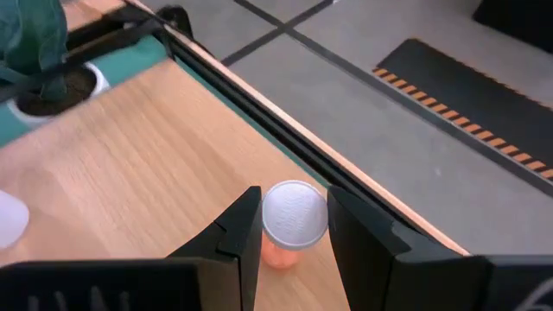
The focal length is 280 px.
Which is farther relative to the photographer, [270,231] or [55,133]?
[55,133]

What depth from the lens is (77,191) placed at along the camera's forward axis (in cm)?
16.9

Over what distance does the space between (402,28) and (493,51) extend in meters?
0.574

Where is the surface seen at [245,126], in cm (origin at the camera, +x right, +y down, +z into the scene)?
(-2.1, -1.9, 19.9)

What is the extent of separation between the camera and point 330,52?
1.704 m

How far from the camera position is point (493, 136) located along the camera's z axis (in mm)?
1396

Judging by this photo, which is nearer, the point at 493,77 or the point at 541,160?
the point at 541,160

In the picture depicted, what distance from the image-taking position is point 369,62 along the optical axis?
5.455 feet

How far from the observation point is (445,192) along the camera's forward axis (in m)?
1.229

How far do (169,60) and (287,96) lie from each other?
4.260ft

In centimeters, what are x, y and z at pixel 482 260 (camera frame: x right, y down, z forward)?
(3.0, 1.5, 3.9)

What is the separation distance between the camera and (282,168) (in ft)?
0.597

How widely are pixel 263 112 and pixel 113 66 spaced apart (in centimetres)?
23.9

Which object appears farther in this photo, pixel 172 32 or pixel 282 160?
pixel 172 32

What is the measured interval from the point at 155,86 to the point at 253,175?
11.1cm

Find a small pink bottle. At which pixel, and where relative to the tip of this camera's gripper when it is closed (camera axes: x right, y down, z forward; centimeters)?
[292,223], offset (-0.5, 0.6, -1.1)

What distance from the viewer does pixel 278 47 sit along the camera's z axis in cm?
171.8

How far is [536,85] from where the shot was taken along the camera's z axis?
5.239ft
